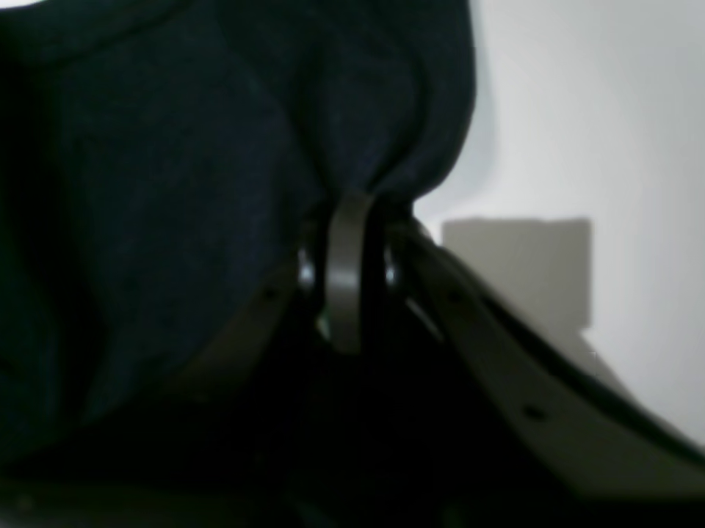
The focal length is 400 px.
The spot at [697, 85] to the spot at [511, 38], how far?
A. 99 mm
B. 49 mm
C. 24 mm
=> B
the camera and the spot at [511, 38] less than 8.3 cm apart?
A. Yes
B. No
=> B
